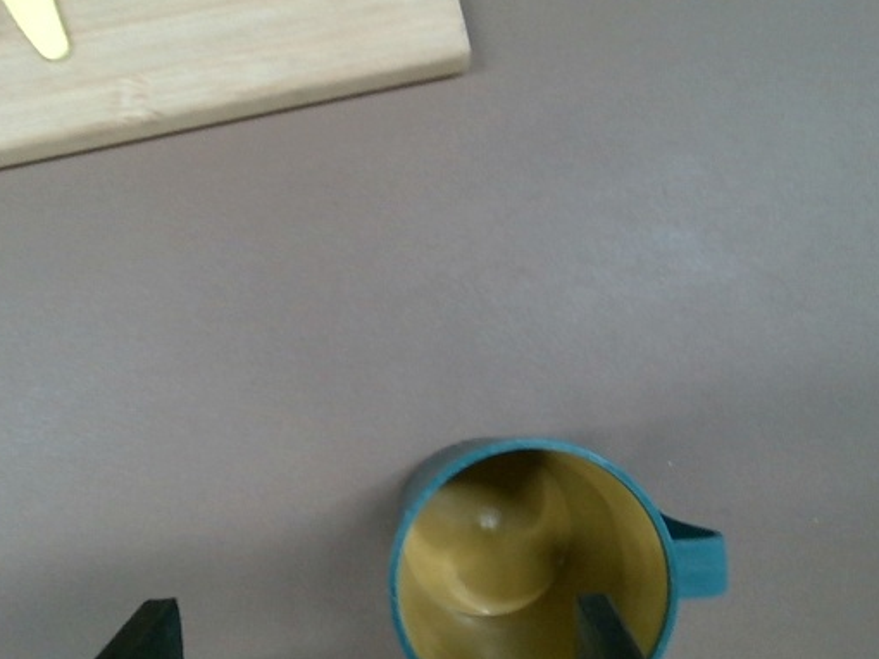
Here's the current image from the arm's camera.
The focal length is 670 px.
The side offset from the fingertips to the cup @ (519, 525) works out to 52 millimetres right.
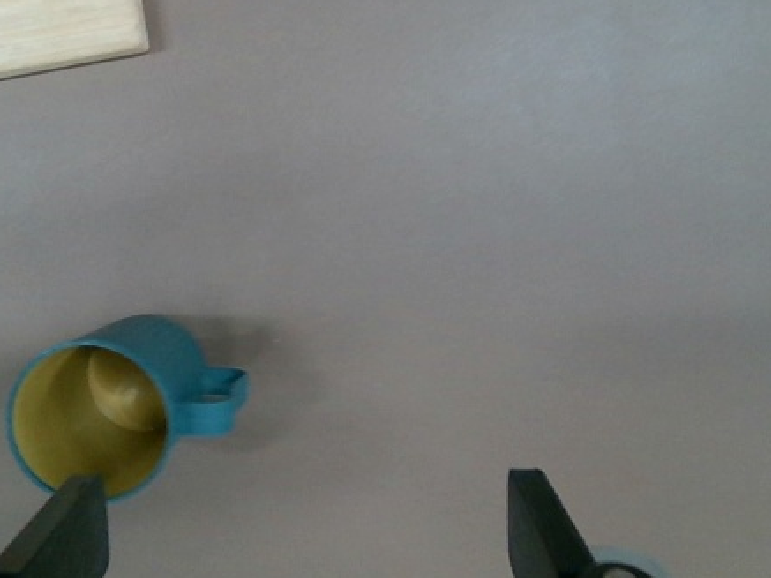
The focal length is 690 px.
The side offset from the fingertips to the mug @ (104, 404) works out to 138 millimetres left.
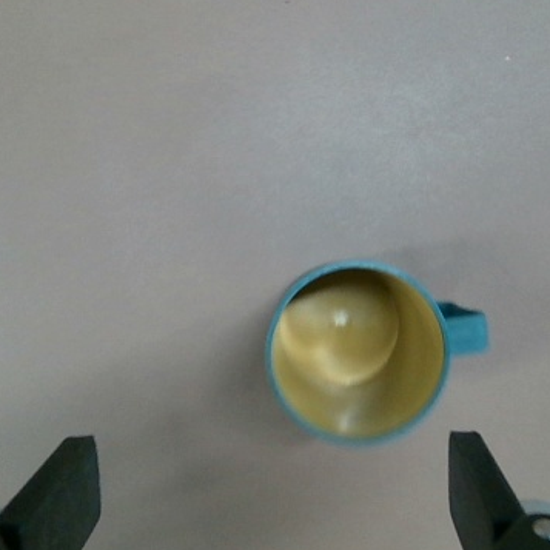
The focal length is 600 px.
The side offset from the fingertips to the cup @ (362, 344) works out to 42 millimetres right.
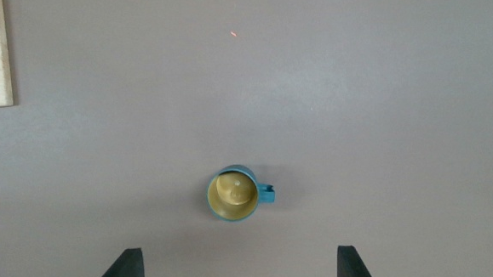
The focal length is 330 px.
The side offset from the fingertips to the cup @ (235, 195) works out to 34 millimetres left.
